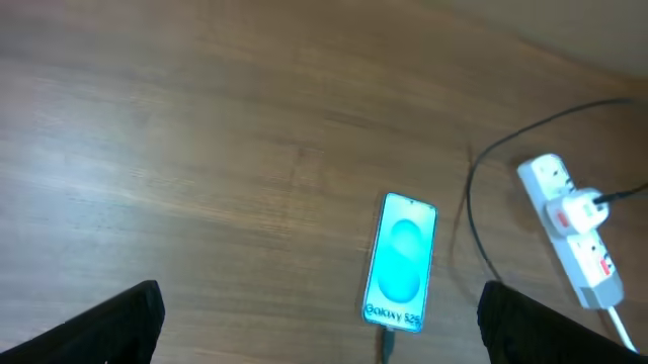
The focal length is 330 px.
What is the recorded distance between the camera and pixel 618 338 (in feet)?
1.406

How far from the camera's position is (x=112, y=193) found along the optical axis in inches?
12.55

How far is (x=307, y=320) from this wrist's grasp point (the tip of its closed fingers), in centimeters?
26.2

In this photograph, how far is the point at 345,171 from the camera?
1.283 feet

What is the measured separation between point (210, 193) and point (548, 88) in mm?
541

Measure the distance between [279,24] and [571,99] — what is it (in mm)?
482

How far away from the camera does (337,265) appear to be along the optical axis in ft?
1.174

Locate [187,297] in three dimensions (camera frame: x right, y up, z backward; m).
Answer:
(-0.131, -0.110, -0.312)

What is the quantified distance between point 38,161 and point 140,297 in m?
0.324

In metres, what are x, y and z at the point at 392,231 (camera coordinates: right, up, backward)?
(0.078, -0.055, -0.378)

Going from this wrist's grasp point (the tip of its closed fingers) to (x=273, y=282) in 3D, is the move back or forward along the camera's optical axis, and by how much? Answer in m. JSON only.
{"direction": "forward", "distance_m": 0.240}

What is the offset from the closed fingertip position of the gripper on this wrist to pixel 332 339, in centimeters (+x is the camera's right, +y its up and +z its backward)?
(0.9, -12.7, -24.0)

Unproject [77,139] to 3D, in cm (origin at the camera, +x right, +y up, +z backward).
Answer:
(-24.7, 4.4, -32.4)

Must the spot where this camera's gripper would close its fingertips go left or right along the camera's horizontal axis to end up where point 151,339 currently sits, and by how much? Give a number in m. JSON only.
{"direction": "left", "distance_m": 0.046}

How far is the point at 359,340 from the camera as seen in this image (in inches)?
13.49

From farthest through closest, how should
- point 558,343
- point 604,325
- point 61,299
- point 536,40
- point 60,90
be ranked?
point 536,40
point 604,325
point 60,90
point 61,299
point 558,343

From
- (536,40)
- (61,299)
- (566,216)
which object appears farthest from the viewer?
(536,40)

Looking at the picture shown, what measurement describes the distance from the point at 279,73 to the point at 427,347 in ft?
1.187

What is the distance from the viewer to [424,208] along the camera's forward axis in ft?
1.296

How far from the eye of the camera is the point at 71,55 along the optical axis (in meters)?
0.345

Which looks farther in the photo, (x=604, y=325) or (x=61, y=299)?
(x=604, y=325)

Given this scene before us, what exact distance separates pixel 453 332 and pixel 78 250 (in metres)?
0.395

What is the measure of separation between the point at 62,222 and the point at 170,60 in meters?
0.203

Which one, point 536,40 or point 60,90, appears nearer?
point 60,90

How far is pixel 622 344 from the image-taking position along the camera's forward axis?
0.427 meters

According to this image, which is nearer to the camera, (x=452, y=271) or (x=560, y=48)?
(x=452, y=271)

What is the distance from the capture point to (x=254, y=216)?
34.9cm
